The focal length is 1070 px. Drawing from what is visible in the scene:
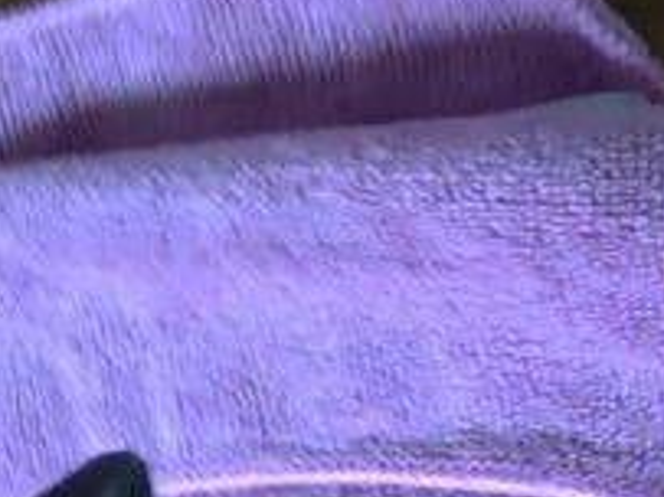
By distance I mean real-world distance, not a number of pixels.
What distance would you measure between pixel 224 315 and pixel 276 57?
45 millimetres

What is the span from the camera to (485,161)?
14.7cm

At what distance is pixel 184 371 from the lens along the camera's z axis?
7.71 inches

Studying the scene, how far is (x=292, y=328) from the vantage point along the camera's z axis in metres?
0.180

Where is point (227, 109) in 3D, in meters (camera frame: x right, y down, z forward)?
(-0.018, -0.025, 0.193)

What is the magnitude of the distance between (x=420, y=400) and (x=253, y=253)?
3.6 cm

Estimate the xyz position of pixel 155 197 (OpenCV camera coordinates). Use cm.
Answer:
(-2.8, -0.9, 18.0)

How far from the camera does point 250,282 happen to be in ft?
0.585

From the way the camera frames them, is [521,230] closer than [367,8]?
Yes

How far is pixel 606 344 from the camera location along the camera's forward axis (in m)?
0.151

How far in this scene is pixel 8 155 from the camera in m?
0.222

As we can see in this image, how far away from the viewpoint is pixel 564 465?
16.3 centimetres

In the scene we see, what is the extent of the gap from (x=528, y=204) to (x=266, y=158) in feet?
0.146

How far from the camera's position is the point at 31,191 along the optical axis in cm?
19.7

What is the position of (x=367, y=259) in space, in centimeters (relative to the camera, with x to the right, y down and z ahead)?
(0.6, 0.2, 16.3)

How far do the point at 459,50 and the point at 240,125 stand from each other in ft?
0.145

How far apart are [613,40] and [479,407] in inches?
2.40

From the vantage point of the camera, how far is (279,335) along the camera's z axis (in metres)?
0.182
